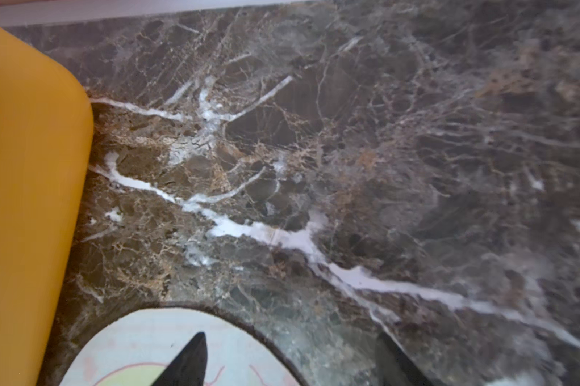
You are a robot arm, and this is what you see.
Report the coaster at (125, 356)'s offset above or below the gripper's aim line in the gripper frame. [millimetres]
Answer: 55 mm down
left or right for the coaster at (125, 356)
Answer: left
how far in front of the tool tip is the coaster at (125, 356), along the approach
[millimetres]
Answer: 19 mm
